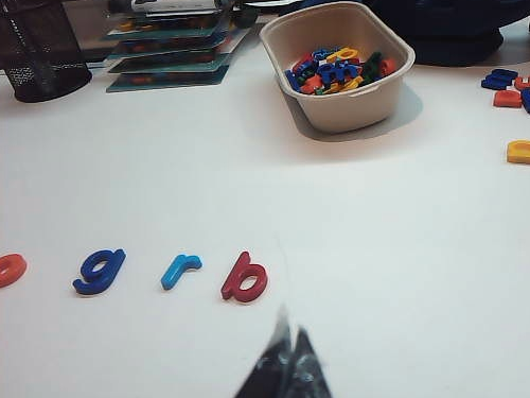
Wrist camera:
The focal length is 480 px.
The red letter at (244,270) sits 0.288 m from the camera.
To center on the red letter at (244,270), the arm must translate left.
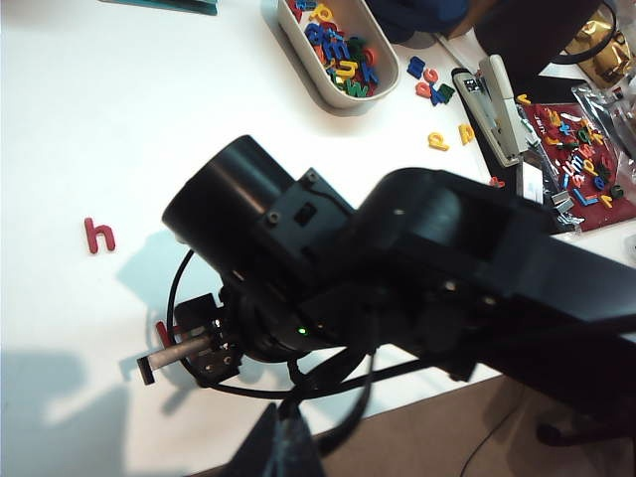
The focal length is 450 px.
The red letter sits 0.398 m from the camera.
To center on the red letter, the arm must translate left.
